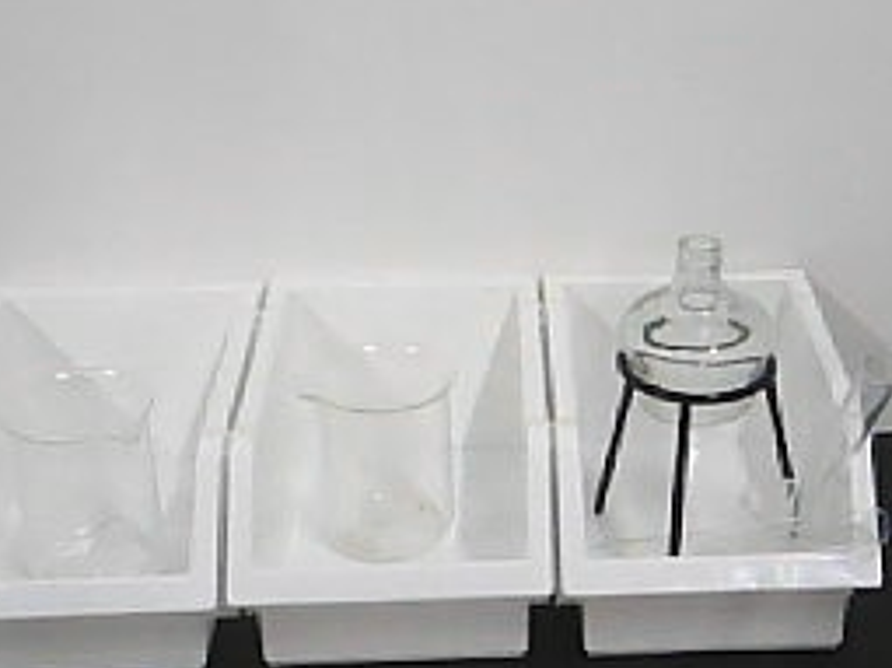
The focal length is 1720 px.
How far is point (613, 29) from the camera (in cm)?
94.5
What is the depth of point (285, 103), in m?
0.949
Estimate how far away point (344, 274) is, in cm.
99.4
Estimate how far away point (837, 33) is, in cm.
94.7
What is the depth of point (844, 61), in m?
0.957
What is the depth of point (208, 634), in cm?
83.1
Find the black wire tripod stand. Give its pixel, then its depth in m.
(687, 396), 0.865 m
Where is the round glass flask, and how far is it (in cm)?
(697, 354), 89.3 cm
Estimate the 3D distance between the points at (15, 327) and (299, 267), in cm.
16.3
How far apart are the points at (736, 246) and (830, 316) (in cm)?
7.2
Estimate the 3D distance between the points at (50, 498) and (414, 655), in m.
0.245
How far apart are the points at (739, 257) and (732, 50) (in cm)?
12.3
